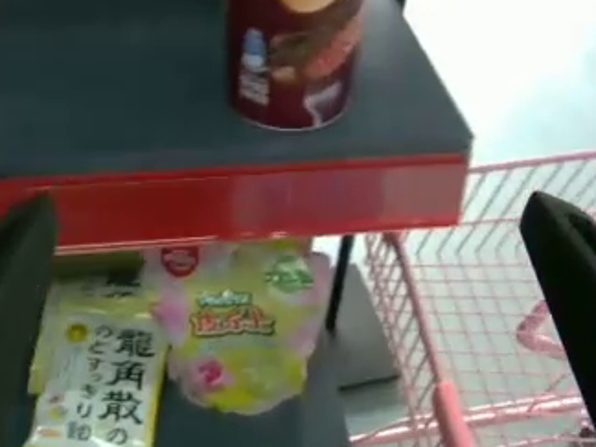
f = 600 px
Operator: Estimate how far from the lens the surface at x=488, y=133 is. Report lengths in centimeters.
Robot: Roughly 195 centimeters.
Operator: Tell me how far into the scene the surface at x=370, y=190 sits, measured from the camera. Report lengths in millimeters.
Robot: Roughly 311 millimeters.
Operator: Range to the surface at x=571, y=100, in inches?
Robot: Roughly 83 inches.
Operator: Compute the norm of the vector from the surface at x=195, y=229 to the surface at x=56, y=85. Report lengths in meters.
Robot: Roughly 0.12 meters.
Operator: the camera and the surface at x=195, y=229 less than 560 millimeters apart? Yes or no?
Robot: Yes.
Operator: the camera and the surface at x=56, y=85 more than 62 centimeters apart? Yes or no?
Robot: No.
